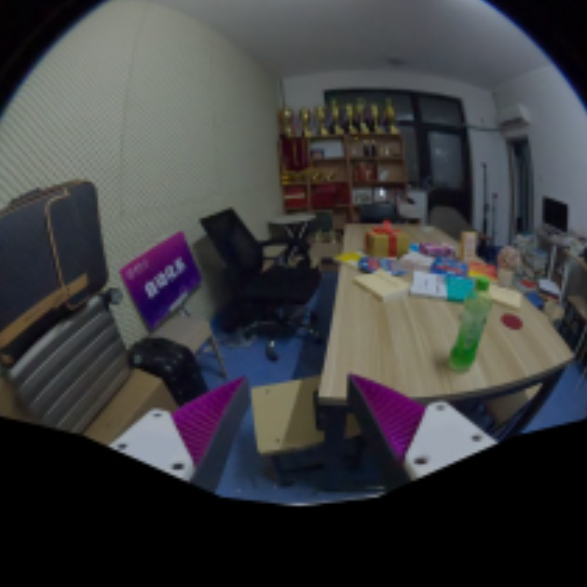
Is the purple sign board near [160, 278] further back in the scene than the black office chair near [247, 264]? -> No.
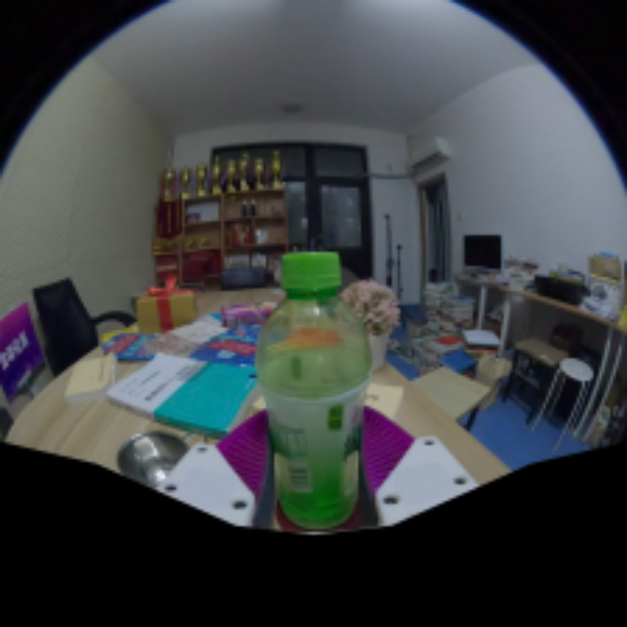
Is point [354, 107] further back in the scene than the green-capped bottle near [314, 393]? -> Yes.
